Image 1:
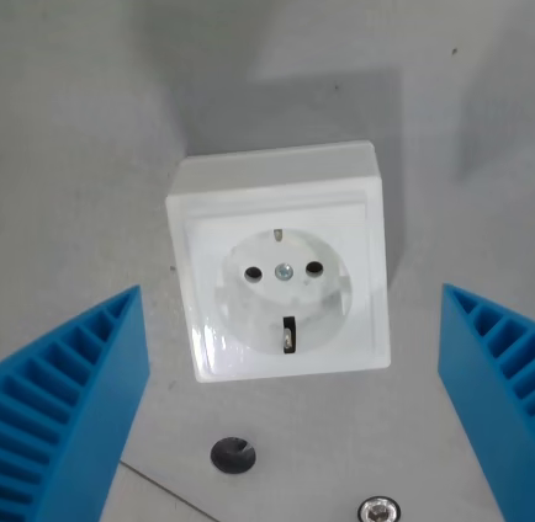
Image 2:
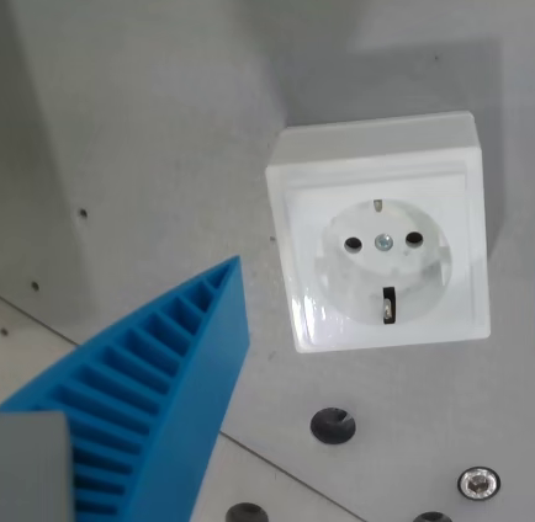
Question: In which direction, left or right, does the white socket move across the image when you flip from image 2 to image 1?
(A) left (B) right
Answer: A

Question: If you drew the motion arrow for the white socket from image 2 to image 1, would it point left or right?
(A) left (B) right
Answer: A

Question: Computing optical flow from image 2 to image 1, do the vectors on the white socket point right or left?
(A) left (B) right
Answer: A

